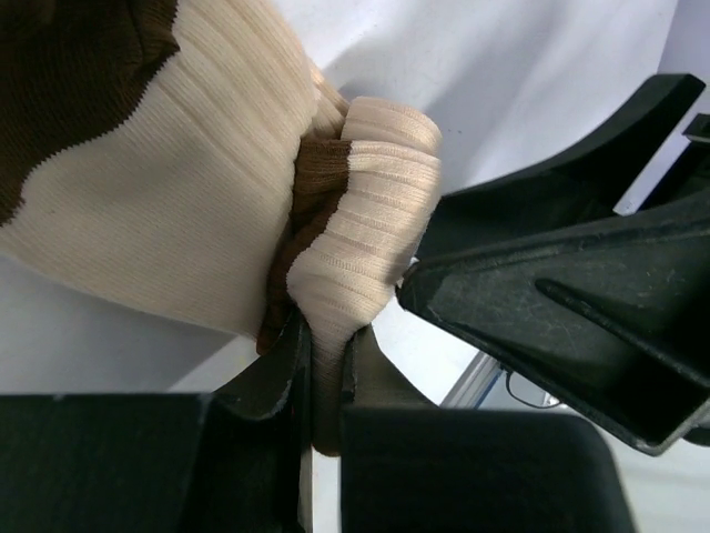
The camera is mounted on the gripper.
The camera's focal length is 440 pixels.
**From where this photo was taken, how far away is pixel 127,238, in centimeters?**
I'd say 9.6 centimeters.

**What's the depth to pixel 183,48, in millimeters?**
Pixel 183,48 sits about 88 millimeters away.

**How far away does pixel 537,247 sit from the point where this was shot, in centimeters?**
Roughly 10.7 centimeters.

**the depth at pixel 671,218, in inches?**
Maybe 4.0 inches.

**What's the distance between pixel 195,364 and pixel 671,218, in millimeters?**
approx 135 millimeters

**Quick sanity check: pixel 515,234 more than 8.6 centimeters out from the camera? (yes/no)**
yes

